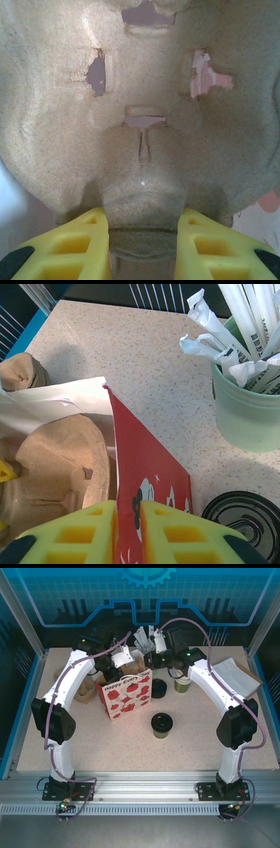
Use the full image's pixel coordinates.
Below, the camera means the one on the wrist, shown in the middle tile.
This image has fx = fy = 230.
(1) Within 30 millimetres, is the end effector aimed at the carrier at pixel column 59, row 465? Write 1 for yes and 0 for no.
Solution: 0
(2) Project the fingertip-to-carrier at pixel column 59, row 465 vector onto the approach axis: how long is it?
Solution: approximately 78 millimetres
